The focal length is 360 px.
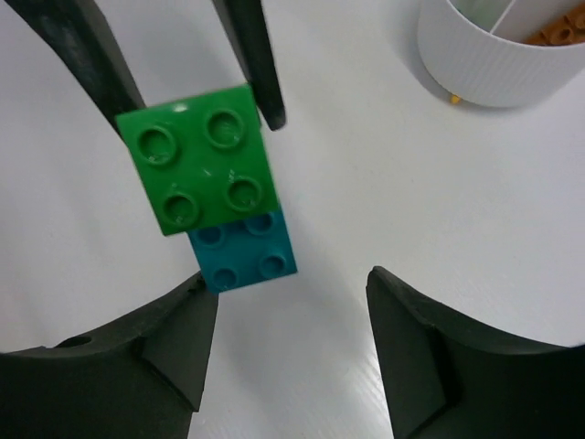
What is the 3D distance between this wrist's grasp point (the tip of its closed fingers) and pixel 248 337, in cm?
17.1

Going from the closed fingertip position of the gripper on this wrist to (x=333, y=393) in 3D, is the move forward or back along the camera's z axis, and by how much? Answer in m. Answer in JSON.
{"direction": "forward", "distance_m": 0.132}

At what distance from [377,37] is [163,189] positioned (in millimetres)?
348

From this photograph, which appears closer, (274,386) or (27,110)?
(274,386)

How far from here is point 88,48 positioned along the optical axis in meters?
0.091

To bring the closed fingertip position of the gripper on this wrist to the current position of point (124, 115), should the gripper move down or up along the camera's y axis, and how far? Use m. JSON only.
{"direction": "up", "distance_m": 0.047}

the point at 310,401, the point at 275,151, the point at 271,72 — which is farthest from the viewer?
the point at 275,151

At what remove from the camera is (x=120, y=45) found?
395mm

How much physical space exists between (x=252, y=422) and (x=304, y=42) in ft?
1.172

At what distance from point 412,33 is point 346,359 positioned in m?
0.319

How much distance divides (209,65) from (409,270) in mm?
286

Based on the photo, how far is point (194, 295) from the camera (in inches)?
4.53

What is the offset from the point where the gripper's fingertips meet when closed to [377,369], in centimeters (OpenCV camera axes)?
(6.5, 9.3, 13.3)

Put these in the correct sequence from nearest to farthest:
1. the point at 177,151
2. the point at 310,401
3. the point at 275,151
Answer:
the point at 177,151 → the point at 310,401 → the point at 275,151

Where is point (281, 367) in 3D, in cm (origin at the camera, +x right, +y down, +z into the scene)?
(-1.2, 11.7, 28.9)

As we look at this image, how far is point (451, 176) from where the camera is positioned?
12.47 inches

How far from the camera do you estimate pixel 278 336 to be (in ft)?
0.972

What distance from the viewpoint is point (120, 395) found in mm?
67

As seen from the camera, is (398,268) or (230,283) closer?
(230,283)

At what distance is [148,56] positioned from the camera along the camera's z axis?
386mm

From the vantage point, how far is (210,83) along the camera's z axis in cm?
36.8

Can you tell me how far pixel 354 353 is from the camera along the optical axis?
0.940ft

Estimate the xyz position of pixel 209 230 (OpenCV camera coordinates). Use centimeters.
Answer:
(-2.5, 0.2, 10.3)

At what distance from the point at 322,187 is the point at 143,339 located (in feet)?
0.856

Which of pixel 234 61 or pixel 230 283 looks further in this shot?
pixel 234 61

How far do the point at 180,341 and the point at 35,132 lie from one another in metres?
0.390

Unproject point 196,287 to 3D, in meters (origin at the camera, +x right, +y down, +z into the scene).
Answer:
(-0.034, 0.022, 0.122)
